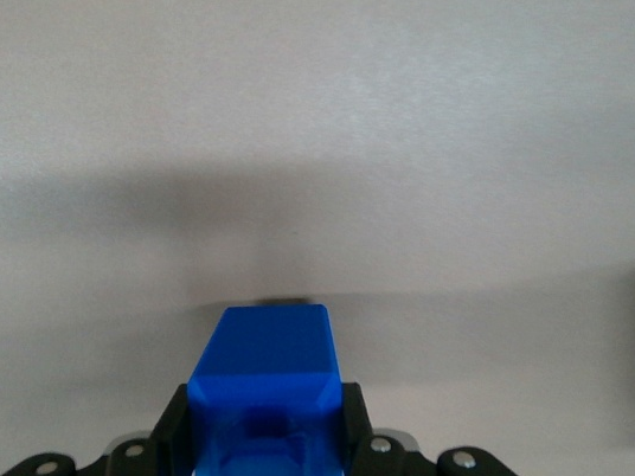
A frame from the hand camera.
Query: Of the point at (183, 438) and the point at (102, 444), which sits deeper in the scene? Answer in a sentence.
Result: The point at (102, 444) is more distant.
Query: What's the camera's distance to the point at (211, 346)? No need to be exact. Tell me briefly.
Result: Around 162 millimetres.
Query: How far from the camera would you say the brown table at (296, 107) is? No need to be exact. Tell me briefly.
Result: About 202 millimetres.
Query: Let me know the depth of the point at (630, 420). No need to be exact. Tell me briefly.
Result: About 239 millimetres.
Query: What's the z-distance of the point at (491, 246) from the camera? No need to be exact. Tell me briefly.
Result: 218 millimetres or so.
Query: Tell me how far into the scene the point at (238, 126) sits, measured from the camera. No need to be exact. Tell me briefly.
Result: 203 millimetres or so.
